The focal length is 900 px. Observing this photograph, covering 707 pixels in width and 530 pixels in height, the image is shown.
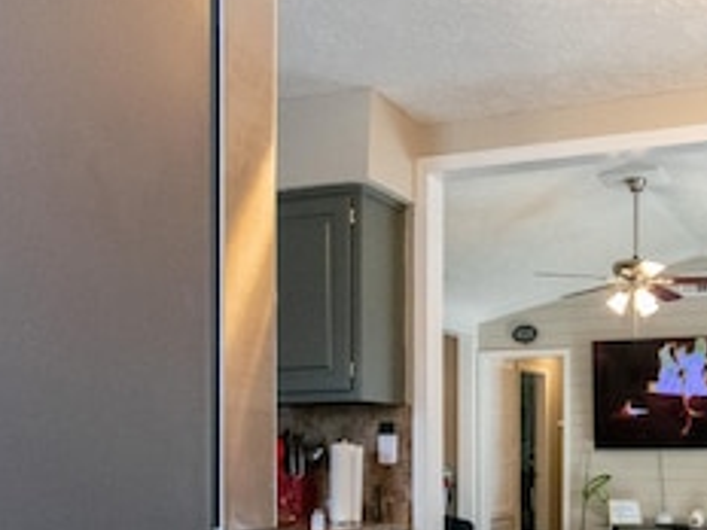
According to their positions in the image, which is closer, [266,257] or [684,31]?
[266,257]

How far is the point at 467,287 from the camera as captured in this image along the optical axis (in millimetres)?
7769

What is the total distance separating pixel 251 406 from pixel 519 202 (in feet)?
16.8

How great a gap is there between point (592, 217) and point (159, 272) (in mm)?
5884

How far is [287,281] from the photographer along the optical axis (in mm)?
3630

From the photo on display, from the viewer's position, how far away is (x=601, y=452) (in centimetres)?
781

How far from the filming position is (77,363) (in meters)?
0.76

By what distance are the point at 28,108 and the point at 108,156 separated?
7cm

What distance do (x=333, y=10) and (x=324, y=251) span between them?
92cm

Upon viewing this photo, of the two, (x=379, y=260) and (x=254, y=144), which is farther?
(x=379, y=260)

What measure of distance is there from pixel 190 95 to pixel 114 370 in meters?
0.27

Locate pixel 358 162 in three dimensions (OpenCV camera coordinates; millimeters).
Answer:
(44, -376, 3634)

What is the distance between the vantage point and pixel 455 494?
827cm

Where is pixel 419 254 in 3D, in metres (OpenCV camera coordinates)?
(0.28, -0.04, 3.76)

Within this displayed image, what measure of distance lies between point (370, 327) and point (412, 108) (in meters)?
0.91

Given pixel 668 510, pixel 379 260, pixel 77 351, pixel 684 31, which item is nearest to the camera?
pixel 77 351

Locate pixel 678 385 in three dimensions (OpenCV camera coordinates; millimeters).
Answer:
(2818, 1023, 7441)

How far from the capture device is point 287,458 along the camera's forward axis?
12.5ft

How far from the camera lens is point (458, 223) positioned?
616 centimetres

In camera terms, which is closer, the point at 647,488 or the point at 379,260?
the point at 379,260

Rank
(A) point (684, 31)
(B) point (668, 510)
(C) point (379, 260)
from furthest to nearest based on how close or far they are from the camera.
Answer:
1. (B) point (668, 510)
2. (C) point (379, 260)
3. (A) point (684, 31)

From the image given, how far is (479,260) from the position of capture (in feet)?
23.1

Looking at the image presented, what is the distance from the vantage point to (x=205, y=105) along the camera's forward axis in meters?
0.92
